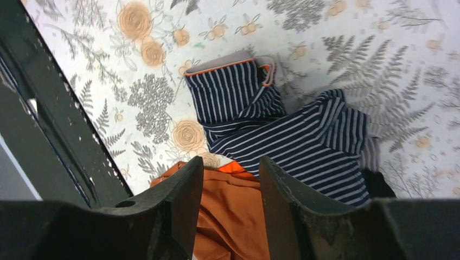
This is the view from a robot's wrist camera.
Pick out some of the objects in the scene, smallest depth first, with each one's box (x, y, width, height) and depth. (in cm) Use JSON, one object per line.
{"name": "navy striped shirt", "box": [186, 58, 183, 148], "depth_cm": 25.7}
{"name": "orange cloth", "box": [151, 162, 119, 98], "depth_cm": 27.1}

